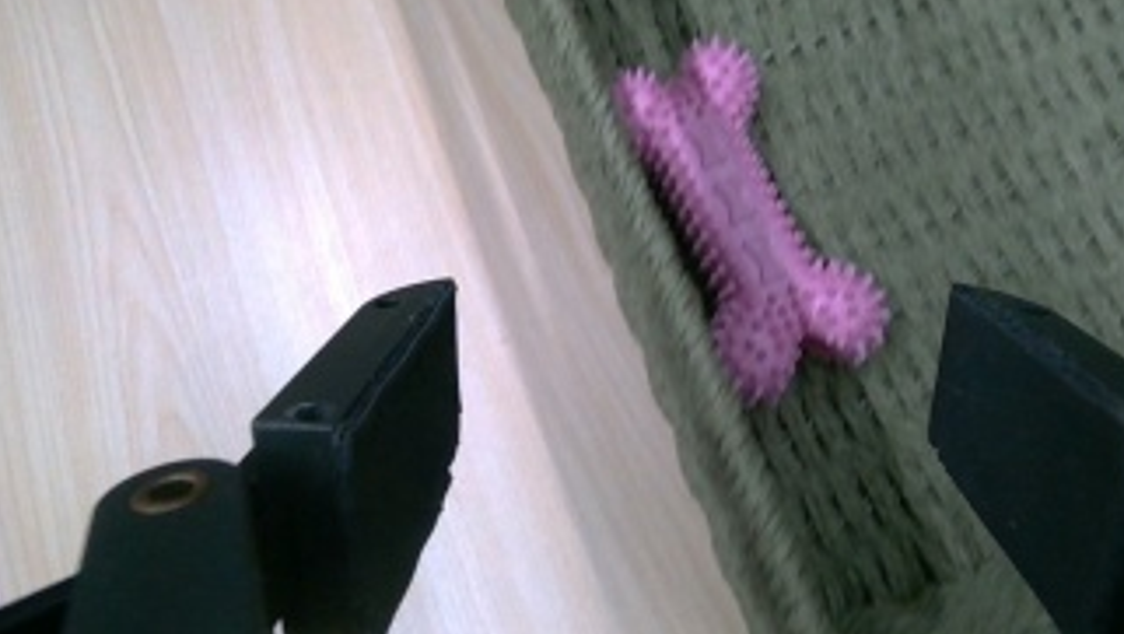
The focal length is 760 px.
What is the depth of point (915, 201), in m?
0.262
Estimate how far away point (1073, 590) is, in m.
0.074
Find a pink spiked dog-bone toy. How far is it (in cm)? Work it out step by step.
Position in the image: (800, 302)
Endpoints: (682, 66), (814, 352)
Size in pixels = √((814 − 682)² + (352 − 66)²) = 315 px
Physical size ≈ 10.2 cm
Distance = focal length × physical size / size in pixels = 760 × 10.2 / 315 = 24.6 cm
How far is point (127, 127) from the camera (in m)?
0.296
